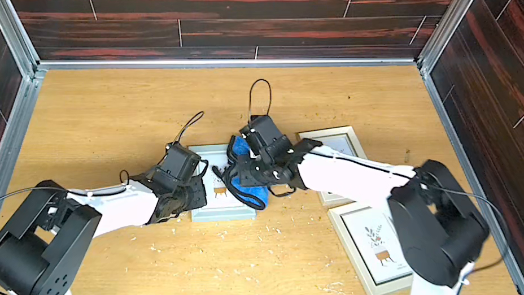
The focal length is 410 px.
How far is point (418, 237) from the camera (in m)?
0.49
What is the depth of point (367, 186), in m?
0.56
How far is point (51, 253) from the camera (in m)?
0.47
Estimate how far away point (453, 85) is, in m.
1.14
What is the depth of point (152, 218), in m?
0.69
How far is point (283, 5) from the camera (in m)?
1.09
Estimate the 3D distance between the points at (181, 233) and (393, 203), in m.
0.52
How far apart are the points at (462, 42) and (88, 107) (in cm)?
101.5
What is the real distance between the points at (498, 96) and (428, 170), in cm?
59.4
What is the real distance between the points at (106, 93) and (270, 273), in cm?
65.2
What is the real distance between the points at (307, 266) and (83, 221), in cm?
55.6
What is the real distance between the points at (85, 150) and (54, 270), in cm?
60.6
